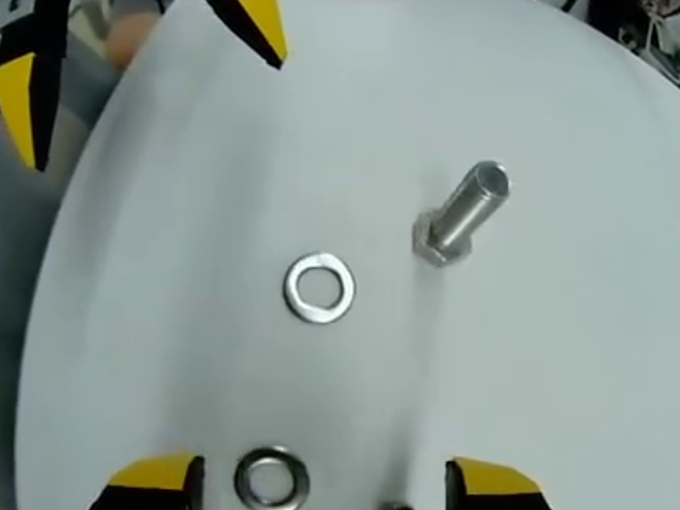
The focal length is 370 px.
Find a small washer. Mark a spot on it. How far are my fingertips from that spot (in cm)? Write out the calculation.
Where the fingertips would meet: at (320, 470), depth: about 12.5 cm
Small washer: at (306, 311), depth: about 17.9 cm
Ahead = object depth - fingertip depth = 17.9 - 12.5 = 5.4 cm
Right of the fingertips: about -0.6 cm
Down from the fingertips: about -5.7 cm
Straight-line distance = sqrt(ahead^2 + right^2 + down^2) = sqrt(5.4^2 + (-0.6)^2 + (-5.7)^2) = 7.9 cm
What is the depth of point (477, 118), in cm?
21.6
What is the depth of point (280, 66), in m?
0.115
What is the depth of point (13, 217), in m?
0.184
